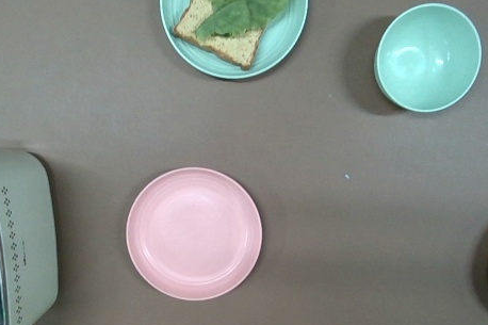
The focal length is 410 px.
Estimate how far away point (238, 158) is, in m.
0.61
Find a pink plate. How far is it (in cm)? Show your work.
Pixel: (194, 233)
Edges: (126, 234), (262, 234)
Span in pixels = 262 - 126 = 136 px
Physical span ~ 20.2 cm
Depth = focal length * physical span / span in pixels = 410 * 20.2 / 136 = 60.9 cm
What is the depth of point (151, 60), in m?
0.58
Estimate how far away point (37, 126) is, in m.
0.60
